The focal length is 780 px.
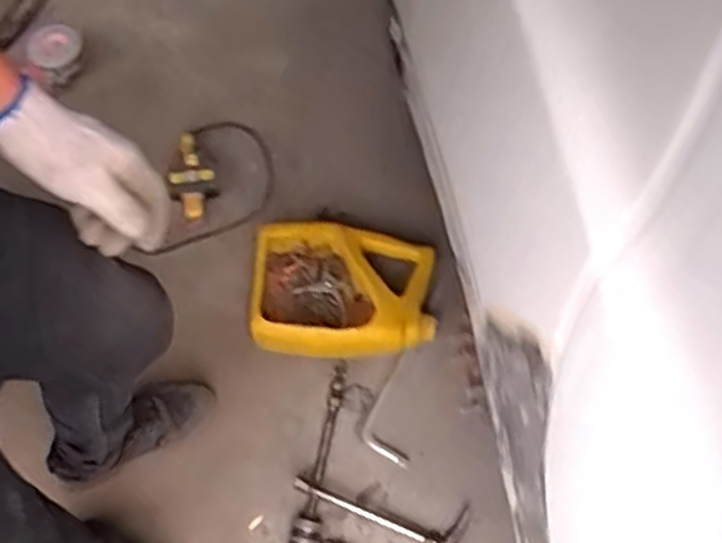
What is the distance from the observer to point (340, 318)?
1.288 metres

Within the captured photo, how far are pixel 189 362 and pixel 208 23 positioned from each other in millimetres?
680

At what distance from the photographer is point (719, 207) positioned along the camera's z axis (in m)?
0.355

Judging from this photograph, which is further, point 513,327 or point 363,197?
point 363,197

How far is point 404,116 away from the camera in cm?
144.1

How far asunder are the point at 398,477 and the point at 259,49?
850mm

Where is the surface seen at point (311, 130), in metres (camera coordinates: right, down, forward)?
(-0.096, -0.271, 1.508)

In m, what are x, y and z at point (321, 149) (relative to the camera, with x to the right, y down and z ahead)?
(-0.075, -0.233, 1.501)

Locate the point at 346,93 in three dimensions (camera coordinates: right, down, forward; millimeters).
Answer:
(-28, -333, 1476)

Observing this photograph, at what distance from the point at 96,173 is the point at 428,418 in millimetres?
787

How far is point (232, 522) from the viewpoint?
1.179m

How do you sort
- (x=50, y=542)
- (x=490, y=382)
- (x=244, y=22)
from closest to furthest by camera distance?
(x=490, y=382)
(x=50, y=542)
(x=244, y=22)

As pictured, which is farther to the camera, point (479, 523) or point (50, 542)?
point (479, 523)

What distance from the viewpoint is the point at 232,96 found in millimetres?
1538

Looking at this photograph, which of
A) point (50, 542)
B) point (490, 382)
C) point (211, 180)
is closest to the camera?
point (490, 382)

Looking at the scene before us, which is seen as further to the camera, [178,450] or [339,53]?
[339,53]

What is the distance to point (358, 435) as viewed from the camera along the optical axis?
1215mm

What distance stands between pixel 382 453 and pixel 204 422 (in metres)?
0.288

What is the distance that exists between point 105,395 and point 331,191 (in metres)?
0.719

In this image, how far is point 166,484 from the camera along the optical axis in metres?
1.203

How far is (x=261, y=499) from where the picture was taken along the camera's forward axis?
1185 mm

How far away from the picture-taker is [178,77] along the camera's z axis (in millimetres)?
1560

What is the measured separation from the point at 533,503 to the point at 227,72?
1.235 metres
